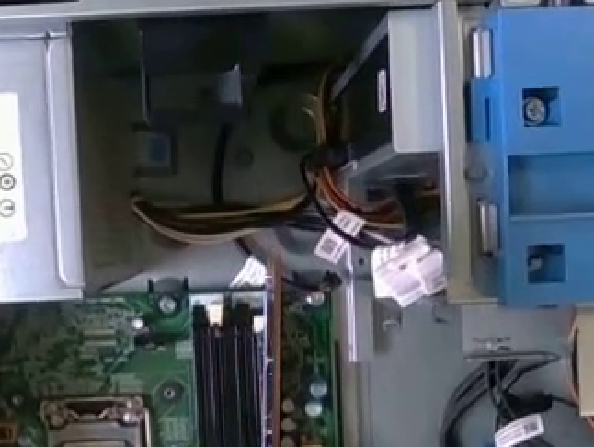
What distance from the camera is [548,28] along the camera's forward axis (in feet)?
0.69

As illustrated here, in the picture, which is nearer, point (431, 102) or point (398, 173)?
point (431, 102)

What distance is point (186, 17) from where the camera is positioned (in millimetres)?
209

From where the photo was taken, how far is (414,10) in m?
0.22

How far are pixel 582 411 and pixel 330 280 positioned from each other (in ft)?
0.51

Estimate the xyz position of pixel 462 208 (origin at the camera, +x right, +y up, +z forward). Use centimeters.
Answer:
(4.6, 0.4, 21.4)

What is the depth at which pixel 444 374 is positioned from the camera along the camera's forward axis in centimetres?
38.1

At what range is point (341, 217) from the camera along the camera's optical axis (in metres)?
0.33

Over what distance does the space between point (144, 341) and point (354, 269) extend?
0.11m

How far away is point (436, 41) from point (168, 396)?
0.709 feet

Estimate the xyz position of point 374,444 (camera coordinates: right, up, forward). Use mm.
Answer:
(39, -115, 376)

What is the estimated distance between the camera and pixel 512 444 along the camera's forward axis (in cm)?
33.9

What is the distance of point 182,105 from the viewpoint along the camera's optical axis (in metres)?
0.21

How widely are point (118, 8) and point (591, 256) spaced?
0.15 meters

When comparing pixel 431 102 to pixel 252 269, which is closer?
pixel 431 102

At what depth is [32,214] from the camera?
0.674 feet

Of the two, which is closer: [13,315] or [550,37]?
[550,37]

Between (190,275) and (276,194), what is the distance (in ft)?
0.19

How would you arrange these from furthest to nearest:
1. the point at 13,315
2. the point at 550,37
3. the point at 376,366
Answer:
the point at 376,366, the point at 13,315, the point at 550,37

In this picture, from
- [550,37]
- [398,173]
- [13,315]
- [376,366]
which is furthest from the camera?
[376,366]

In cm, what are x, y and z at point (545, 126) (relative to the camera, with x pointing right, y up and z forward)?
(6.8, 2.7, 21.2)

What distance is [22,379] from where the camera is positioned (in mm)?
341

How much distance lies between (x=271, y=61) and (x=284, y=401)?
0.16 metres
